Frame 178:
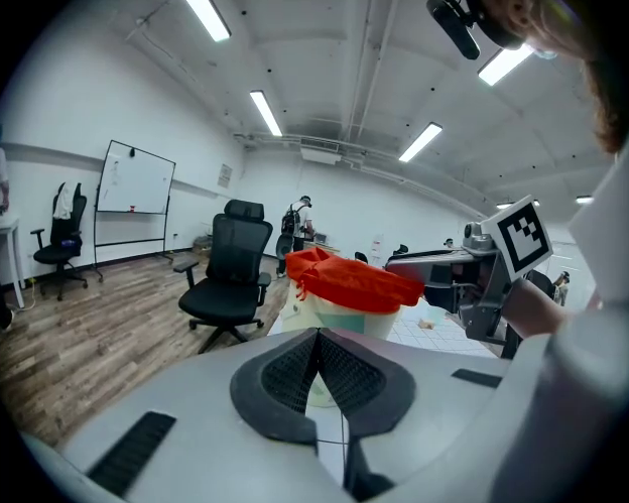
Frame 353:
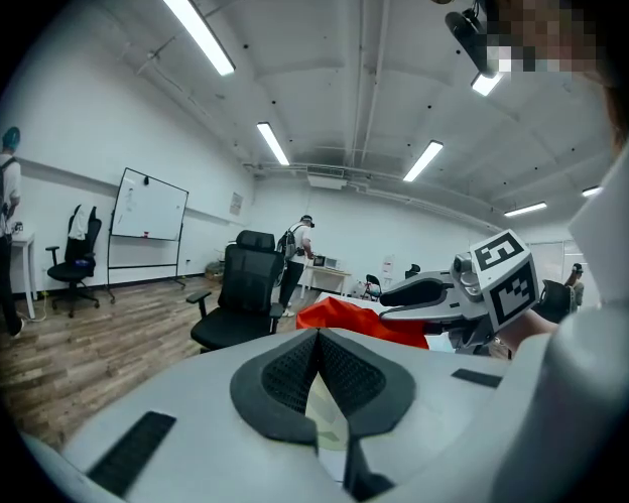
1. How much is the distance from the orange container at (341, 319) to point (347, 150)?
approx 3.70 metres
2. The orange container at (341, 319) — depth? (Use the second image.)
I'd estimate 0.28 metres.
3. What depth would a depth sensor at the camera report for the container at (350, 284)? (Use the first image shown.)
About 0.15 metres from the camera.
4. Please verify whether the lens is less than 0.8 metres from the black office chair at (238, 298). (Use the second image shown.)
no
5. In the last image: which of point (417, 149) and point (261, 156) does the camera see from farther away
That's point (261, 156).
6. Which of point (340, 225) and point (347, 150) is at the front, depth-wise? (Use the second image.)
The closer one is point (347, 150).
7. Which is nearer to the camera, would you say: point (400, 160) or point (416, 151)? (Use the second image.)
I'd say point (416, 151).
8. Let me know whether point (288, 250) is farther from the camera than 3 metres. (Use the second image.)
no
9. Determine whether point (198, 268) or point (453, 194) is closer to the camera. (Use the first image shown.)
It's point (198, 268).
